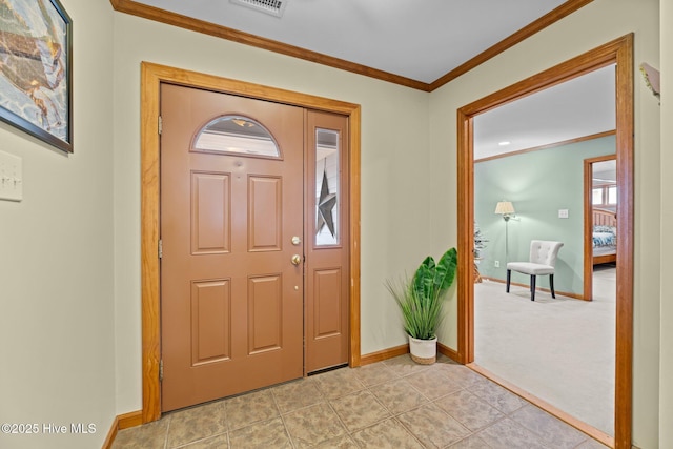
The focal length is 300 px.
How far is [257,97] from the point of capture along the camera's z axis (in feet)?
6.79

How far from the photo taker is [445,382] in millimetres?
2205

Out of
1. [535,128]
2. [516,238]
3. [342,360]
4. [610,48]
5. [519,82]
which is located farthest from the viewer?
[516,238]

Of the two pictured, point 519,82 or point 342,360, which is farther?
point 342,360

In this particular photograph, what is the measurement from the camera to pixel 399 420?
1.78m

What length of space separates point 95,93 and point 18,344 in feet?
3.81

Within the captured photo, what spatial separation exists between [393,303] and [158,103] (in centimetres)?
227

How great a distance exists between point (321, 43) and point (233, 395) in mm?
2519

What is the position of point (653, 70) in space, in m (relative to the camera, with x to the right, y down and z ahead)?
(1.41, -0.68, 1.33)

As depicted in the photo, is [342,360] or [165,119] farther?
[342,360]

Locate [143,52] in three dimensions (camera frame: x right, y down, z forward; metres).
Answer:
(-1.15, -1.02, 1.77)

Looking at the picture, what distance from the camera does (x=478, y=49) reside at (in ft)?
7.25

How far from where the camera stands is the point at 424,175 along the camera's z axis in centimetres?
275

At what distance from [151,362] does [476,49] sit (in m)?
3.04

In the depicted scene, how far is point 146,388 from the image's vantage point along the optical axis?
1.77 metres

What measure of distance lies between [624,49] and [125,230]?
2.86m

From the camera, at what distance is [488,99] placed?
2.25 m

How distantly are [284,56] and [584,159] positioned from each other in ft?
15.4

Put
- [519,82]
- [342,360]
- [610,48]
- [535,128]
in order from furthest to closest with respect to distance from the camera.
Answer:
1. [535,128]
2. [342,360]
3. [519,82]
4. [610,48]

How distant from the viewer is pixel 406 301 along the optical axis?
8.61 ft

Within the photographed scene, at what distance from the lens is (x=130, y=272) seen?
5.72ft

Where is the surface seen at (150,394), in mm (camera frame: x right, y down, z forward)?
(-1104, 1013, 1773)

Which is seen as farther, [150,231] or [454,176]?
[454,176]
